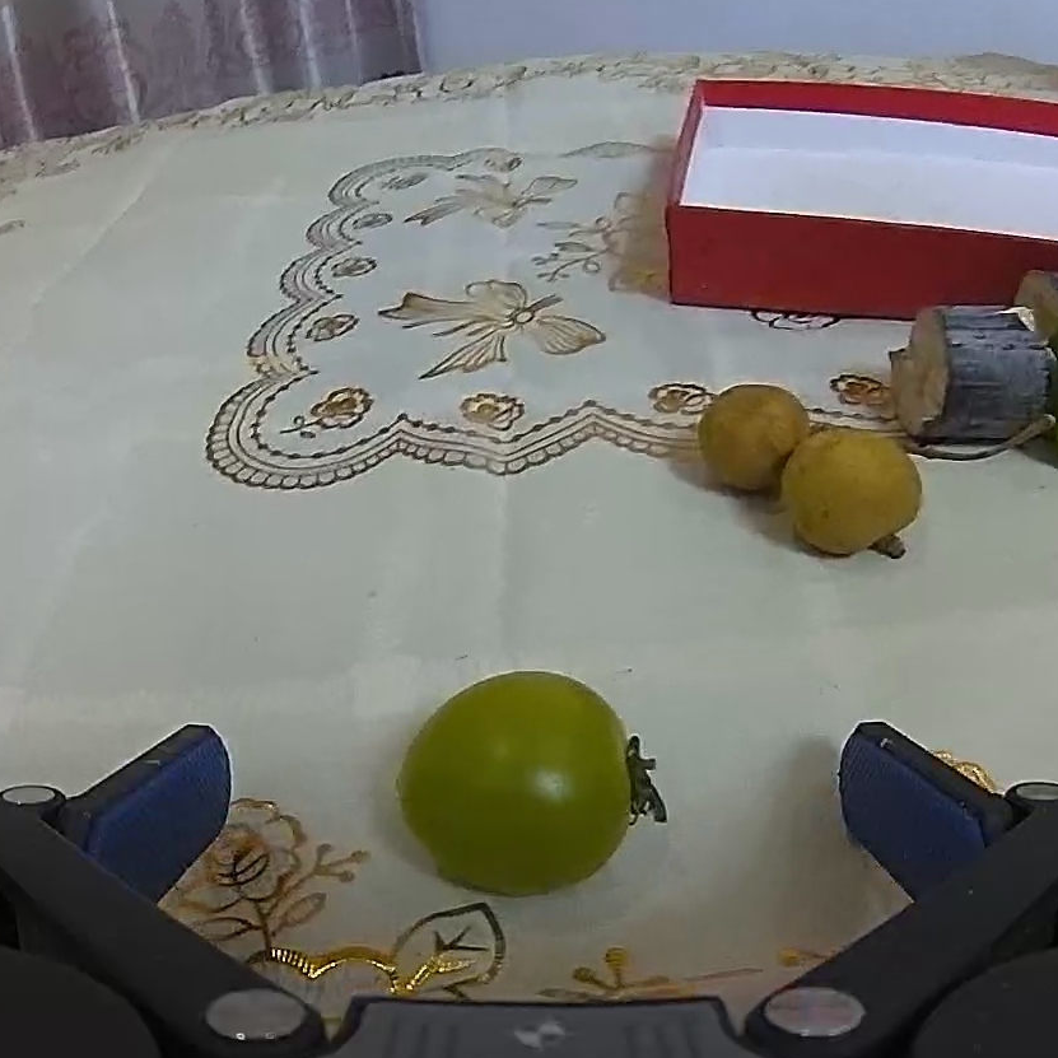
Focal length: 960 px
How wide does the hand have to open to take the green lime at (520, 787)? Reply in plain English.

Best guess: 3.5 cm.

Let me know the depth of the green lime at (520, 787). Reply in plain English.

Approximately 13.0 cm.

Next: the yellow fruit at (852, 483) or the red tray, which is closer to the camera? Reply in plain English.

The yellow fruit is closer.

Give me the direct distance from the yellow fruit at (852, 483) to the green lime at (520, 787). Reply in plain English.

I get 10.3 cm.

